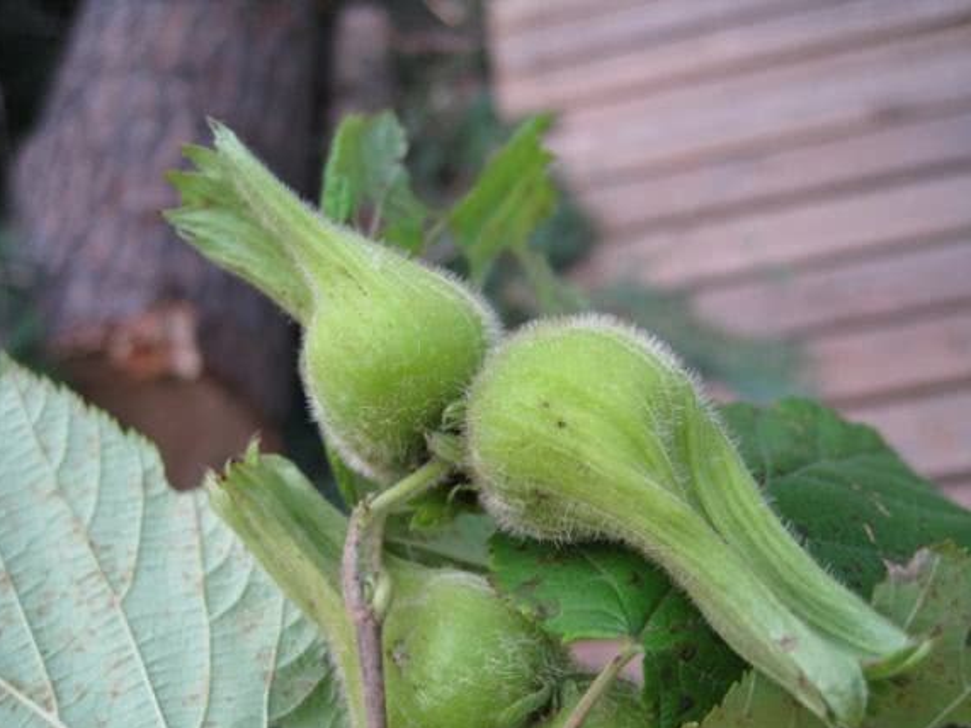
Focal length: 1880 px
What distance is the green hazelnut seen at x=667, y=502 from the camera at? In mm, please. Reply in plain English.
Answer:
The camera's distance to the green hazelnut seen at x=667, y=502 comes out to 155 mm.
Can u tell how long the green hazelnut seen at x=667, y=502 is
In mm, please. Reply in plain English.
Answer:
Along its longest axis, the green hazelnut seen at x=667, y=502 measures 43 mm.
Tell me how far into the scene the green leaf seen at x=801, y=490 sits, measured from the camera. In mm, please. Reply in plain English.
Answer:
From the viewpoint of this photo, the green leaf seen at x=801, y=490 is 192 mm away.
